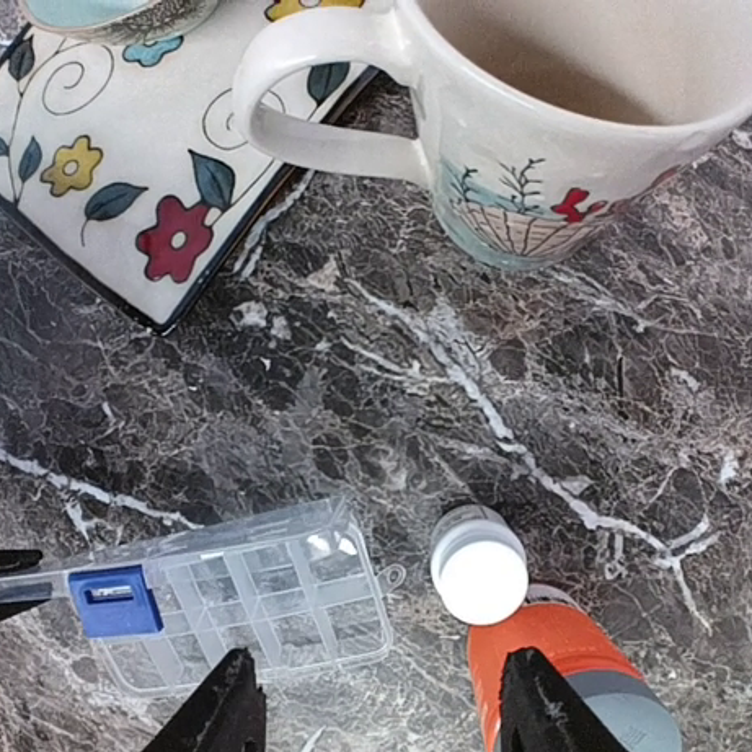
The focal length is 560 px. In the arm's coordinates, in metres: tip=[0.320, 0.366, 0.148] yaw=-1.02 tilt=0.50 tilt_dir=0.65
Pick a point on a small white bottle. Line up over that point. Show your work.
Small white bottle: at (478, 563)
Going straight down, the gripper lands at: (400, 534)
Offset right in the picture ≈ 0.025 m
Offset up in the picture ≈ 0.003 m
Picture right, in the arm's axes = (cos(yaw), sin(yaw)) = (cos(-1.02), sin(-1.02)) = (0.523, -0.852)
Picture up, in the arm's axes = (-sin(yaw), cos(yaw)) = (0.852, 0.523)
Move = offset right × picture right + offset up × picture up = 0.025 × (0.523, -0.852) + 0.003 × (0.852, 0.523) = (0.016, -0.020) m
New position = tip + move = (0.320, 0.366) + (0.016, -0.020) = (0.336, 0.346) m
Distance to move = √(0.016² + (-0.020)²) = 0.026 m
Lined up to begin with (within 0.02 m)? 0.026 ≥ 0.02, so no
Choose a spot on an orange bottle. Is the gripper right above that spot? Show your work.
Orange bottle: at (550, 623)
Going straight down, the gripper lands at: (400, 534)
Offset right in the picture ≈ 0.051 m
Offset up in the picture ≈ -0.021 m
Picture right, in the arm's axes = (cos(yaw), sin(yaw)) = (cos(-1.02), sin(-1.02)) = (0.523, -0.852)
Picture up, in the arm's axes = (-sin(yaw), cos(yaw)) = (0.852, 0.523)
Move = offset right × picture right + offset up × picture up = 0.051 × (0.523, -0.852) + (-0.021) × (0.852, 0.523) = (0.009, -0.054) m
New position = tip + move = (0.320, 0.366) + (0.009, -0.054) = (0.329, 0.312) m
Distance to move = √(0.009² + (-0.054)²) = 0.055 m
Lined up (within 0.02 m)? 0.055 ≥ 0.02, so no
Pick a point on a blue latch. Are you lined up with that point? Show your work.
Blue latch: at (115, 602)
Going straight down, the gripper lands at: (400, 534)
Offset right in the picture ≈ -0.076 m
Offset up in the picture ≈ -0.003 m
Picture right, in the arm's axes = (cos(yaw), sin(yaw)) = (cos(-1.02), sin(-1.02)) = (0.523, -0.852)
Picture up, in the arm's axes = (-sin(yaw), cos(yaw)) = (0.852, 0.523)
Move = offset right × picture right + offset up × picture up = -0.076 × (0.523, -0.852) + (-0.003) × (0.852, 0.523) = (-0.042, 0.063) m
New position = tip + move = (0.320, 0.366) + (-0.042, 0.063) = (0.278, 0.429) m
Distance to move = √((-0.042)² + 0.063²) = 0.076 m
Lined up (within 0.02 m)? 0.076 ≥ 0.02, so no
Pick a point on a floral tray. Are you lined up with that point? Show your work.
Floral tray: at (108, 150)
Going straight down, the gripper lands at: (400, 534)
Offset right in the picture ≈ -0.142 m
Offset up in the picture ≈ 0.178 m
Picture right, in the arm's axes = (cos(yaw), sin(yaw)) = (cos(-1.02), sin(-1.02)) = (0.523, -0.852)
Picture up, in the arm's axes = (-sin(yaw), cos(yaw)) = (0.852, 0.523)
Move = offset right × picture right + offset up × picture up = -0.142 × (0.523, -0.852) + 0.178 × (0.852, 0.523) = (0.077, 0.214) m
New position = tip + move = (0.320, 0.366) + (0.077, 0.214) = (0.397, 0.580) m
Distance to move = √(0.077² + 0.214²) = 0.227 m
Lined up (within 0.02 m)? 0.227 ≥ 0.02, so no
